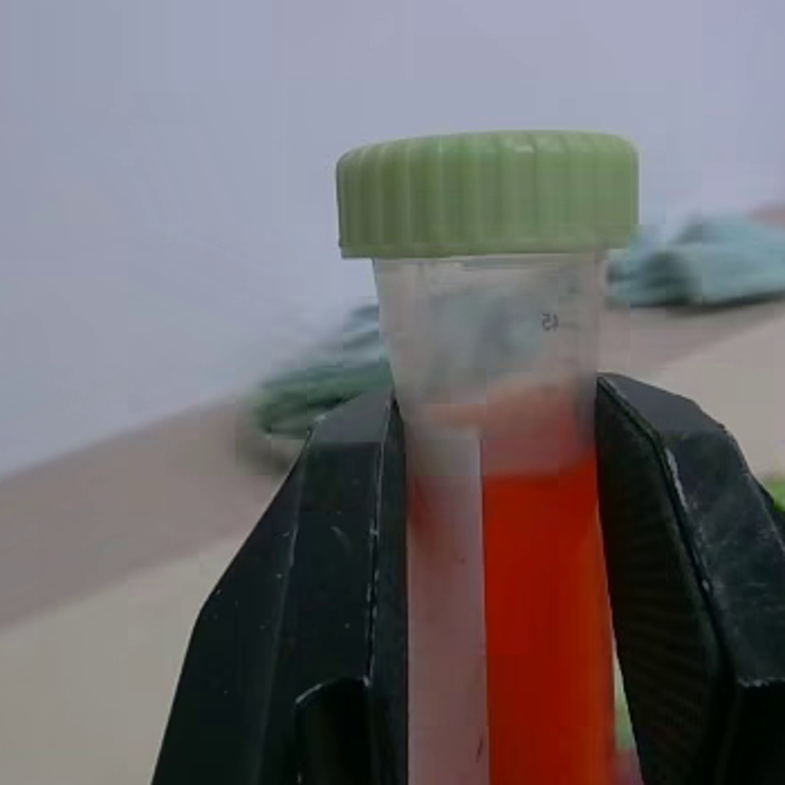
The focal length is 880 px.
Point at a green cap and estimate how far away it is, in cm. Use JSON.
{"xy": [487, 196], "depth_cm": 8.4}
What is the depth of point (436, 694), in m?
0.097
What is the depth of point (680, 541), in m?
0.068
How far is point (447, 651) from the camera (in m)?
0.096
